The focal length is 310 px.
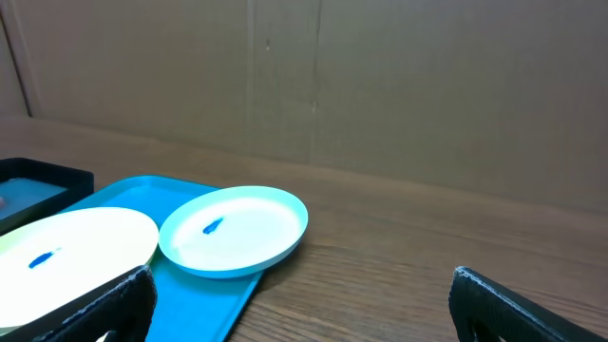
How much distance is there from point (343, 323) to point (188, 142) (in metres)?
0.58

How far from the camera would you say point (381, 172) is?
0.62 m

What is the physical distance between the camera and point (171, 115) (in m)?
0.73

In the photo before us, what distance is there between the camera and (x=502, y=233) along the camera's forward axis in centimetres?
45.5

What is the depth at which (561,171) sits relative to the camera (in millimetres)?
516

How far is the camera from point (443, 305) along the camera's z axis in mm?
329

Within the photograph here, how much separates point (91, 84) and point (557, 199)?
3.426ft

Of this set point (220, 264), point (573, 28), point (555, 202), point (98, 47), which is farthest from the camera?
point (98, 47)

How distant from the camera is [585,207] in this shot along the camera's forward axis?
52.5 centimetres

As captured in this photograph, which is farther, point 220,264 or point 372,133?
point 372,133

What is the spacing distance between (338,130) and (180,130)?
0.39 meters

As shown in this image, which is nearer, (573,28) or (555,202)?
(573,28)

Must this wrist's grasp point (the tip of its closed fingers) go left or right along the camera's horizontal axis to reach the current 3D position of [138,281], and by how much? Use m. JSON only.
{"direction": "left", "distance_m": 0.046}

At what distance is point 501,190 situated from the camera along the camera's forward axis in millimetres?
558

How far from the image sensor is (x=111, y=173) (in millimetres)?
567

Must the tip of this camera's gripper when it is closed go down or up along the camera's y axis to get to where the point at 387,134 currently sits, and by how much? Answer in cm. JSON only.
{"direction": "up", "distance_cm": 10.2}

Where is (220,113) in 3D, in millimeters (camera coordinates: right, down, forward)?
(-178, -125, 684)

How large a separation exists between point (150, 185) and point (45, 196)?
148 millimetres

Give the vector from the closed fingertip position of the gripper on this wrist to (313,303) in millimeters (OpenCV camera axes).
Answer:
(13, 106, 228)

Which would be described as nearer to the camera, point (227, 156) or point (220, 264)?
point (220, 264)

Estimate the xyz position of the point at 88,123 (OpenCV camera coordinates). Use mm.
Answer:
(-576, -124, 829)

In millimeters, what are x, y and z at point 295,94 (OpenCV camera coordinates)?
(-11, -150, 615)

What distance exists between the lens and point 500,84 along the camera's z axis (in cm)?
49.8

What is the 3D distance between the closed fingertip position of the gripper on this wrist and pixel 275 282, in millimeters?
269

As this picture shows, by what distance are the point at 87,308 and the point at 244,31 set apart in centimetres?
61.8

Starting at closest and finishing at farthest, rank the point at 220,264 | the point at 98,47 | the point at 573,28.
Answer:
the point at 220,264 → the point at 573,28 → the point at 98,47

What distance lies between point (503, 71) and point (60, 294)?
660 millimetres
